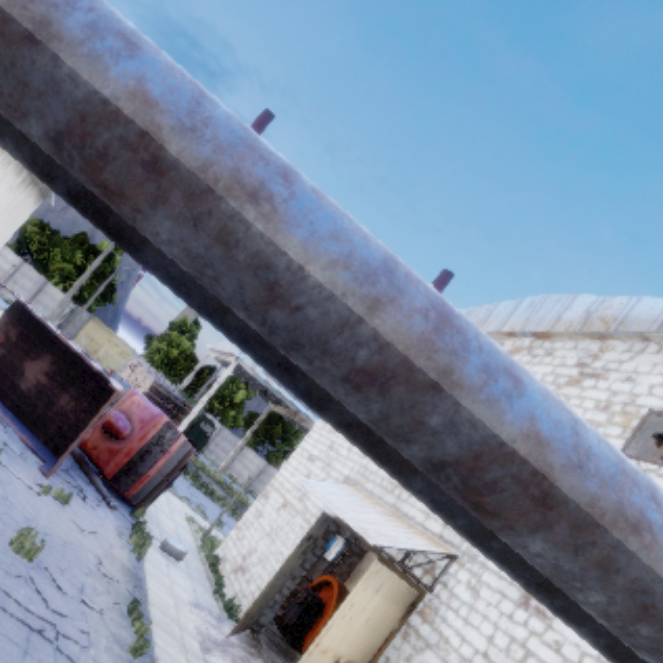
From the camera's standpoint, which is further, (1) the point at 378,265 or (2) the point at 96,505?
(2) the point at 96,505

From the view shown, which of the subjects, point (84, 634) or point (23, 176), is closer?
point (84, 634)

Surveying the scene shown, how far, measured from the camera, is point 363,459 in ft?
68.9

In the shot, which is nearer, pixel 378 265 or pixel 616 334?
pixel 378 265

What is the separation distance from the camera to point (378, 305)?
246 centimetres

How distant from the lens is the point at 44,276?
57.7m

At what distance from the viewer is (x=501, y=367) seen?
105 inches

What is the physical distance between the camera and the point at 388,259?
2560mm

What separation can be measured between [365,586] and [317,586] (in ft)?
38.8

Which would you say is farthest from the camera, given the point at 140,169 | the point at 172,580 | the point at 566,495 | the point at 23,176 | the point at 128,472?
the point at 23,176

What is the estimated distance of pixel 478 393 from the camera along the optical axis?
2579 mm

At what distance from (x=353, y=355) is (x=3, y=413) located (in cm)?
2008

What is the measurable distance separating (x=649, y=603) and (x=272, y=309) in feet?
5.91

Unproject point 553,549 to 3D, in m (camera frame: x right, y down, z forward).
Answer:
(0.80, 0.81, 2.79)

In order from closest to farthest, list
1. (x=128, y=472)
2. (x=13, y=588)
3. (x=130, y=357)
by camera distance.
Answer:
(x=13, y=588), (x=128, y=472), (x=130, y=357)

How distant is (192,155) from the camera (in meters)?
2.24

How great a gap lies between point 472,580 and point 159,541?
34.4 feet

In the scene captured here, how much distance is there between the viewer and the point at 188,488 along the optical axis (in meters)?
38.0

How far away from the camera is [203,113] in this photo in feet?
7.49

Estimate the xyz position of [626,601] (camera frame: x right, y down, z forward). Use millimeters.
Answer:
(1070, 1009, 2854)

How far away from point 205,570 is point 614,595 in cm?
2219

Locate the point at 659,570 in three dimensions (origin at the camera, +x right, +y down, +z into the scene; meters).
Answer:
(1.17, 0.87, 2.81)

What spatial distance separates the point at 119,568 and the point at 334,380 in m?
15.4
